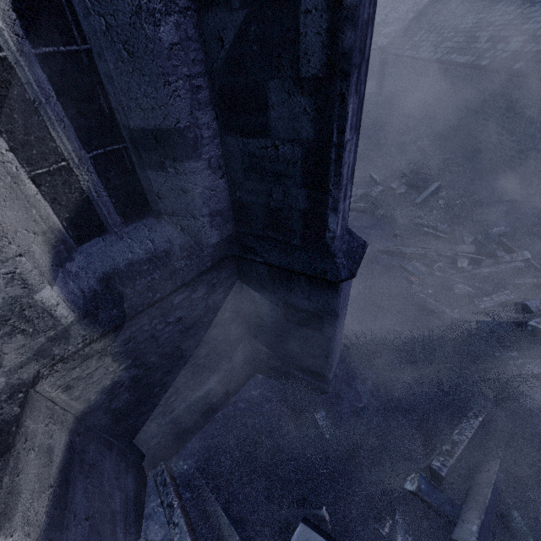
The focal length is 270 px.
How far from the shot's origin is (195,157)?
7.60ft

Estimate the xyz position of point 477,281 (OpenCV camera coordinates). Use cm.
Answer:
(420, 23, 550)

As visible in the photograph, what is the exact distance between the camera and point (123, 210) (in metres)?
2.52

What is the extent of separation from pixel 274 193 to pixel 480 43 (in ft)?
51.1

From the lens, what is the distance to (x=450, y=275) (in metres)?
5.28

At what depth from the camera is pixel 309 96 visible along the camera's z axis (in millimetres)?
1896

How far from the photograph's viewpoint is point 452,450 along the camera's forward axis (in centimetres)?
303

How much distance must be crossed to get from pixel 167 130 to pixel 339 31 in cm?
136

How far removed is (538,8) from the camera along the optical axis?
9.89 meters

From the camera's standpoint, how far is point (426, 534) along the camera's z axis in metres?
2.69

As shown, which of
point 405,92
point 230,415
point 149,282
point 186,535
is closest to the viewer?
point 149,282

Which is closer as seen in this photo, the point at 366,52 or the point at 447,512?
the point at 366,52

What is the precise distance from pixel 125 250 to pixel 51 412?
4.75 feet

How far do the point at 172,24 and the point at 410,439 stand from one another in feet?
15.7

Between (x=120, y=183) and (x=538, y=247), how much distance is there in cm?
814

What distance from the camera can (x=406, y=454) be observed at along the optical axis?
10.2 feet

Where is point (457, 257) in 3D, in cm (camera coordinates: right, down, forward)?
(392, -27, 566)

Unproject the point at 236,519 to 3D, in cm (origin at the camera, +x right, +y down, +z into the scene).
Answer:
(-36, 262, 284)

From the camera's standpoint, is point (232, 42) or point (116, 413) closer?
point (232, 42)

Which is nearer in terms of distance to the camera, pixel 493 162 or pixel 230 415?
pixel 230 415

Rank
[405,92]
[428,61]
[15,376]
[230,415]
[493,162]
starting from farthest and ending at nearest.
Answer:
[405,92]
[428,61]
[493,162]
[230,415]
[15,376]

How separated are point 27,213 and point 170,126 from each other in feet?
3.94

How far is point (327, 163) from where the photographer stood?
2.13m
